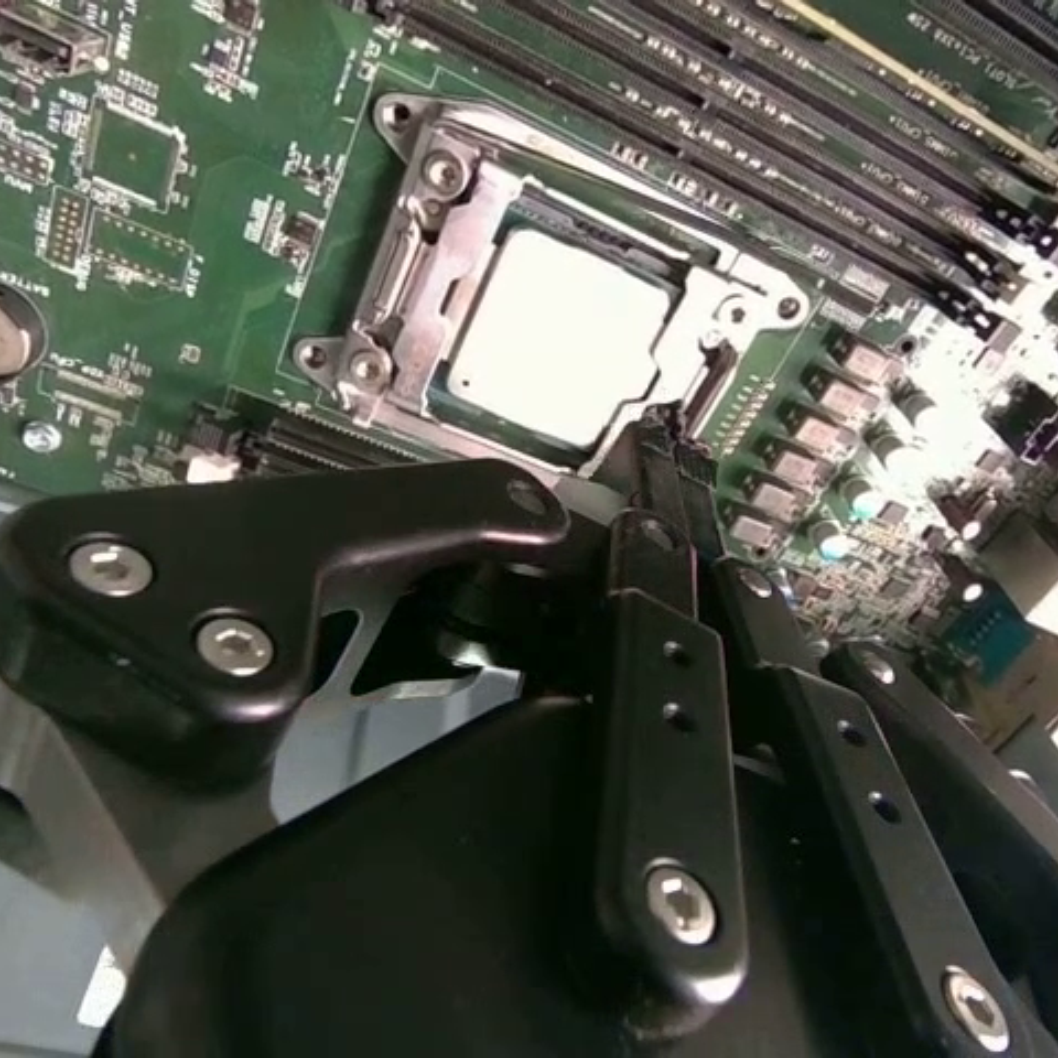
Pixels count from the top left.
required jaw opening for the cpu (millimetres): 42
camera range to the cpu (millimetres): 193
